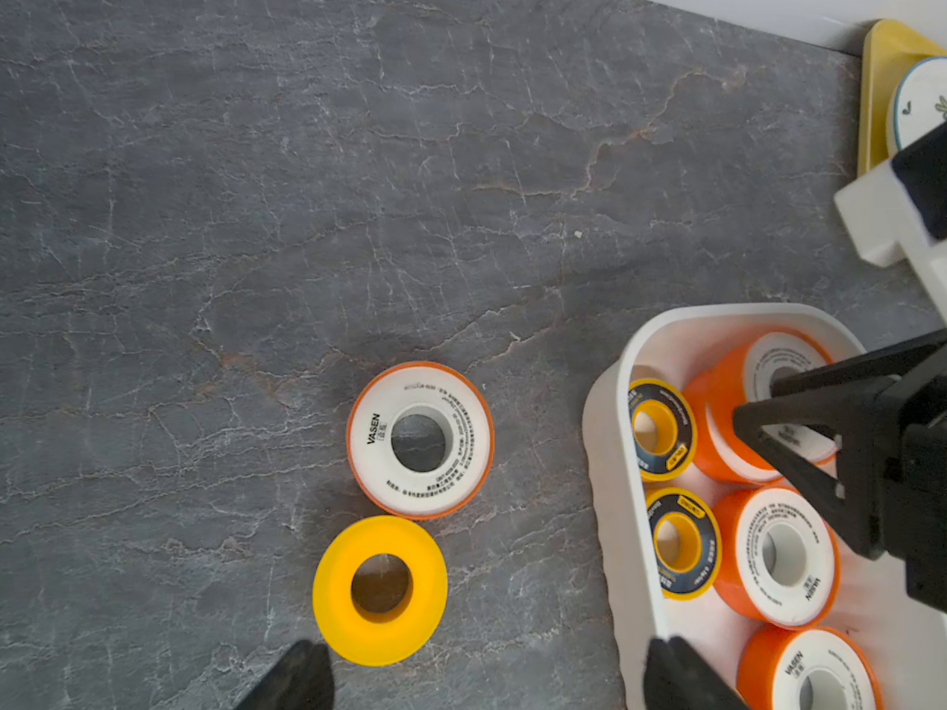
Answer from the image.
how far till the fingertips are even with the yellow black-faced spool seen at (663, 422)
Around 18.3 centimeters forward.
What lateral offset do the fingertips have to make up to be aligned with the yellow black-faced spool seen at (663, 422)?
It's 10.2 centimeters right.
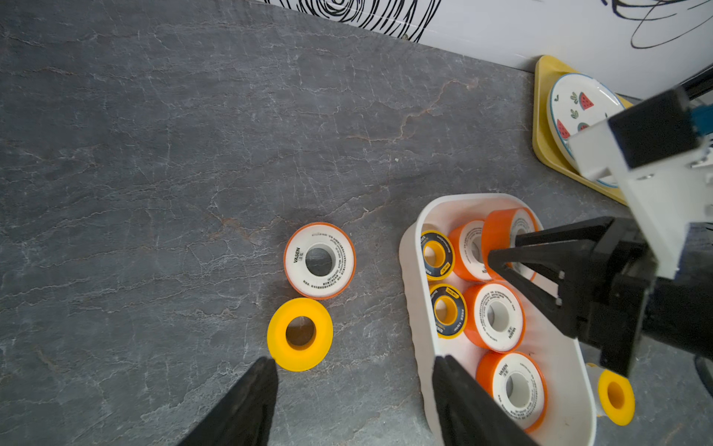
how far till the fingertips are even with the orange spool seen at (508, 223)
Around 15.6 centimeters forward.
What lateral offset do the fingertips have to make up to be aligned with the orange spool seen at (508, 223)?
It's 15.2 centimeters right.
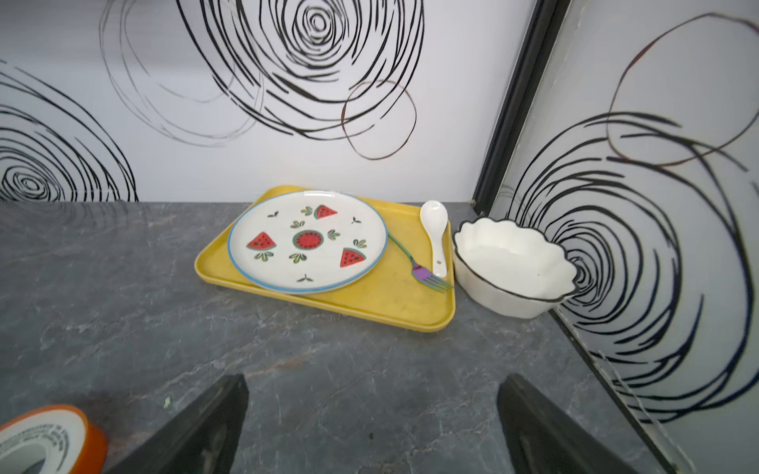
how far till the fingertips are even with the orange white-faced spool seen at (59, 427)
Around 4.1 centimeters forward.
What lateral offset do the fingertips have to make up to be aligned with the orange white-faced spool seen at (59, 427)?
It's 21.0 centimeters left.
